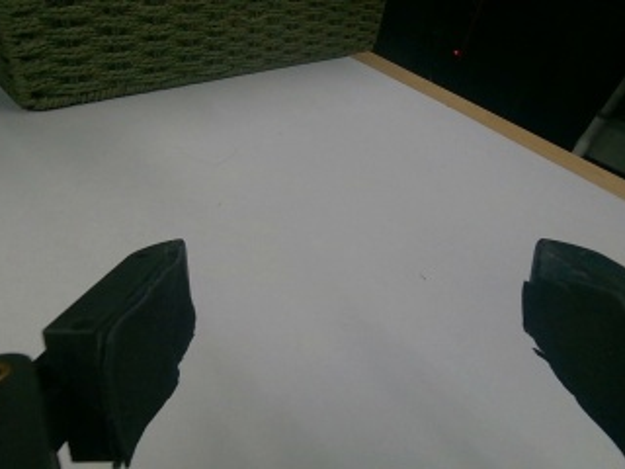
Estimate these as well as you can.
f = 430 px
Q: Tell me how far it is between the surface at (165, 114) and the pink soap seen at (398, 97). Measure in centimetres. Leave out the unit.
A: not found
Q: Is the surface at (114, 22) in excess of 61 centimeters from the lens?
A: nope
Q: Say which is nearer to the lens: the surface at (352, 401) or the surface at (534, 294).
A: surface at (534, 294)
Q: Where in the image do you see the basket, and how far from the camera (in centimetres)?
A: (151, 38), 30.8 centimeters
